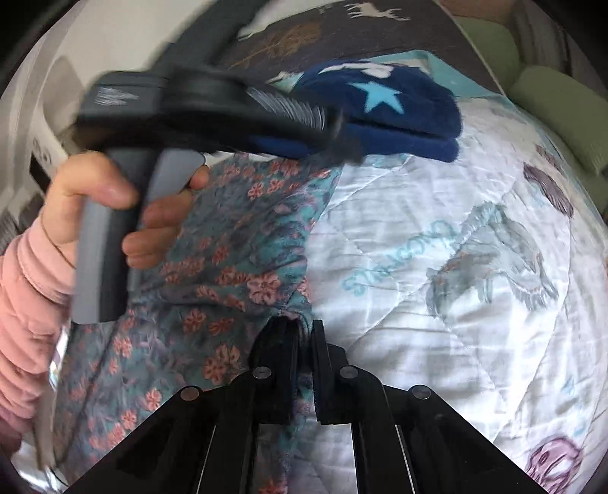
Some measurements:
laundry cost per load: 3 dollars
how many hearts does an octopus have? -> three hearts
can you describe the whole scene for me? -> a black gripper is pinching a teal garment with a pink floral print on top of a white quilt printed with animals. a hand in a pink sleeve holds a grey and black device with a handle on the left, also over the garment. behind them there's a folded navy cloth with a light blue star, and some green cushions at the upper right.
Tell me the distance from the viewpoint to the white quilt near (436, 266). Report lengths in cm. -> 12.6 cm
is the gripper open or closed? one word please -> closed
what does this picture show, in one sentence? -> a gripper pinches some flowery fabric on a bed-like surface while a person's hand holds another handheld device nearby.
Report the depth value at the teal floral garment near (213, 274). Report lengths in cm. -> 16.6 cm
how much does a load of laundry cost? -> a load of laundry costs 3 dollars.
